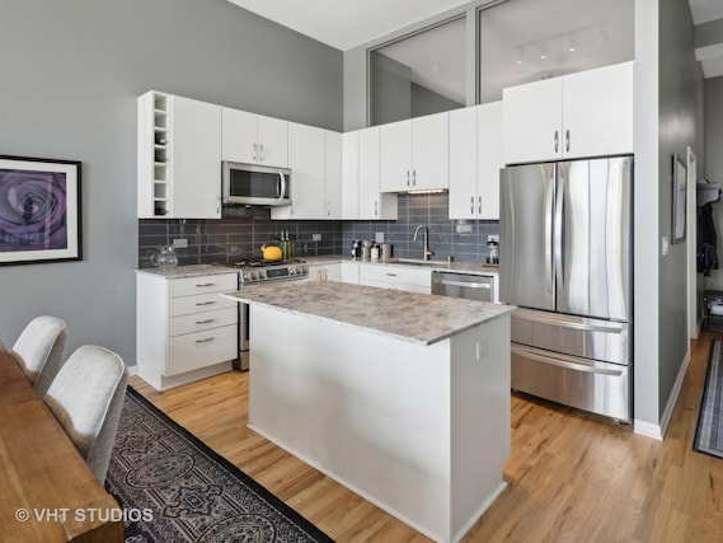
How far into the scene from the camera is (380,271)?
4320 mm

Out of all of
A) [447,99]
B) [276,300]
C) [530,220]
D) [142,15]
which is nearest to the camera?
[276,300]

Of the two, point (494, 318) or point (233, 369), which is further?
point (233, 369)

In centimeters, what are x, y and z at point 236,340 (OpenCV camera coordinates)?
(-105, 58, 381)

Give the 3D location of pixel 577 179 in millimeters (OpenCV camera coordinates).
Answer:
(1380, -583, 2792)

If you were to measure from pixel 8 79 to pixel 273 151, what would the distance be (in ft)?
6.34

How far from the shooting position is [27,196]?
3153 mm

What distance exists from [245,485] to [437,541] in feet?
3.13

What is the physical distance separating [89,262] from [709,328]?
657 cm

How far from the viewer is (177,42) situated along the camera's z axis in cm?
386

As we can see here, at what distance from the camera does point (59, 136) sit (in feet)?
10.8

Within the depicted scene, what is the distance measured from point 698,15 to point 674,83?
5.18ft

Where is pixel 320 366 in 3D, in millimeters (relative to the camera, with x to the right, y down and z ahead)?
(-199, 473, 2218)

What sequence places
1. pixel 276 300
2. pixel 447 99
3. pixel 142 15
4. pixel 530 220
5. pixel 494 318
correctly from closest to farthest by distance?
1. pixel 494 318
2. pixel 276 300
3. pixel 530 220
4. pixel 142 15
5. pixel 447 99

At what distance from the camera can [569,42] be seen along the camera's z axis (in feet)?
12.4

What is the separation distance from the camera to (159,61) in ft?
12.3

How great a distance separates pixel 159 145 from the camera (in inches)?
141

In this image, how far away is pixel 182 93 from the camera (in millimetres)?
3912

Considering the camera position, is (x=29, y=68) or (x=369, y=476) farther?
(x=29, y=68)

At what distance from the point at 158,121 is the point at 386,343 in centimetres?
286

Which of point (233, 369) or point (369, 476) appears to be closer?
point (369, 476)

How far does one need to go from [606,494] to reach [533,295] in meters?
1.35

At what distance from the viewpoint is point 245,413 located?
9.84 feet
